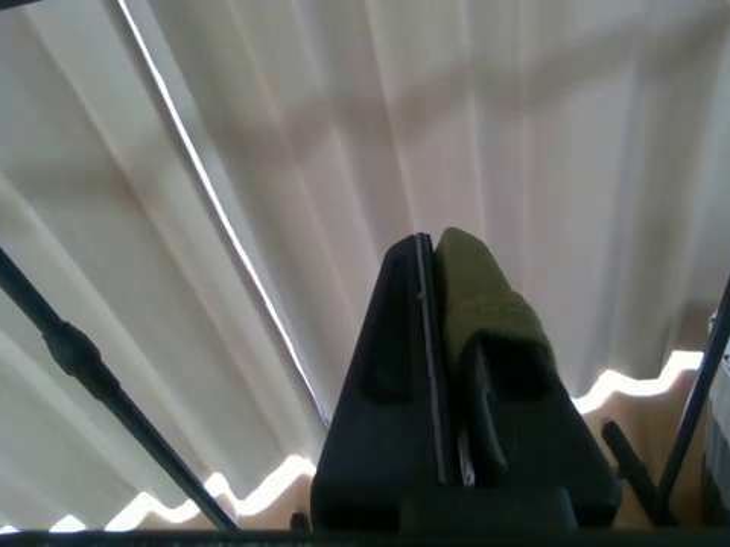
- i need the depth for point (274, 486)
- 48.3 inches
- i need the depth for point (55, 254)
- 28.1 inches
- i need the depth for point (183, 93)
- 23.6 inches
- i need the depth for point (212, 60)
- 23.8 inches
